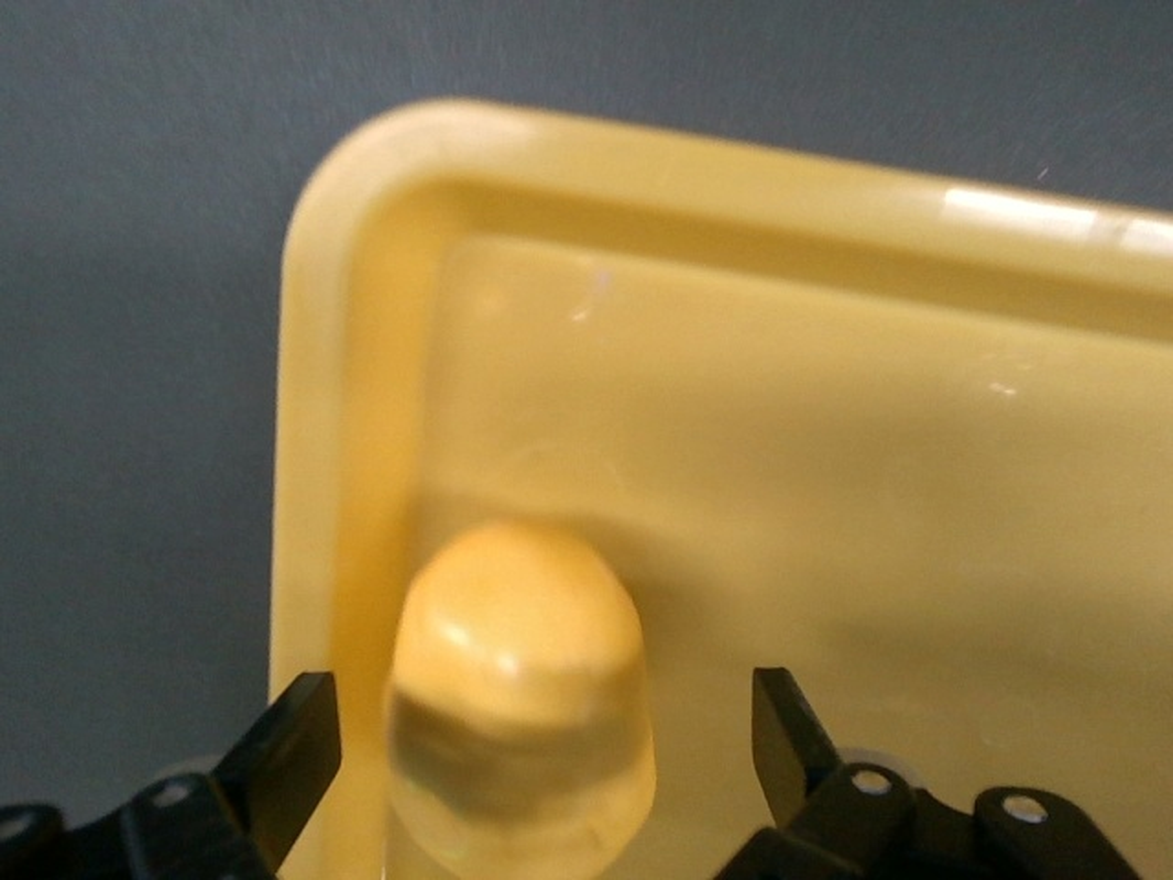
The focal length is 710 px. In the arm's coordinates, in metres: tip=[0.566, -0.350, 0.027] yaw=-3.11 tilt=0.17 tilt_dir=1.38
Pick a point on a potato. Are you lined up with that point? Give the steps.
Potato: pixel (519, 688)
Spot straight below the gripper: (547, 716)
Error right in the image ≈ -0.003 m
Error up in the image ≈ 0.020 m
Image right, in the arm's axes = (cos(yaw), sin(yaw)) = (cos(-3.11), sin(-3.11)) = (-1.000, -0.032)
Image up, in the arm's axes = (-sin(yaw), cos(yaw)) = (0.032, -1.000)
Move = error right × image right + error up × image up = -0.003 × (-1.000, -0.032) + 0.020 × (0.032, -1.000) = (0.004, -0.020) m
New position = tip + move = (0.566, -0.350) + (0.004, -0.020) = (0.570, -0.370) m
Distance to move = √(0.004² + (-0.020)²) = 0.02040 m
Lined up (within 0.02 m)? 0.02040 ≥ 0.02, so no
